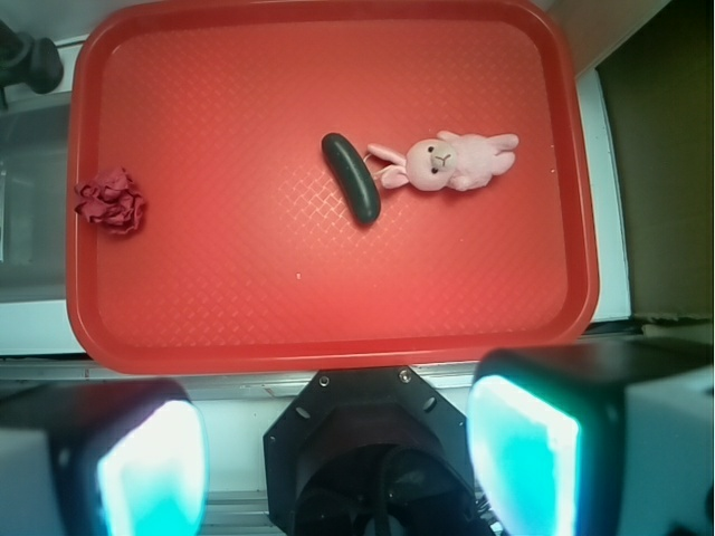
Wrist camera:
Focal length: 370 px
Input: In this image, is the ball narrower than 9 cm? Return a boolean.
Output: True
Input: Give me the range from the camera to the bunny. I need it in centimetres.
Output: 26.2 cm
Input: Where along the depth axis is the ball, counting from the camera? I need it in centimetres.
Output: 27.5 cm
